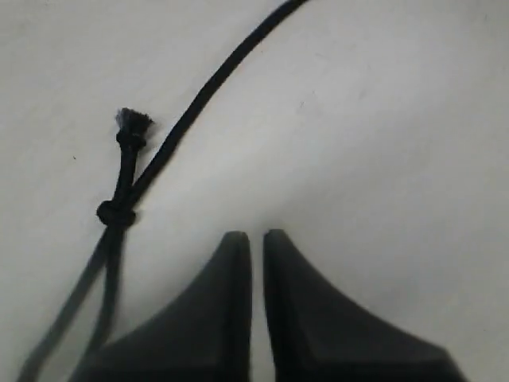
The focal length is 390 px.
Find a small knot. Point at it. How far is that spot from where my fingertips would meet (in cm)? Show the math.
Where the fingertips would meet: at (258, 277), depth: about 12.0 cm
Small knot: at (110, 215), depth: about 22.2 cm
Ahead = object depth - fingertip depth = 22.2 - 12.0 = 10.2 cm
Right of the fingertips: about -8.2 cm
Down from the fingertips: about -0.8 cm
Straight-line distance = sqrt(ahead^2 + right^2 + down^2) = sqrt(10.2^2 + (-8.2)^2 + (-0.8)^2) = 13.1 cm
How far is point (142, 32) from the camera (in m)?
0.247
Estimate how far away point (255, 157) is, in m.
0.242
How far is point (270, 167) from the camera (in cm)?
24.2
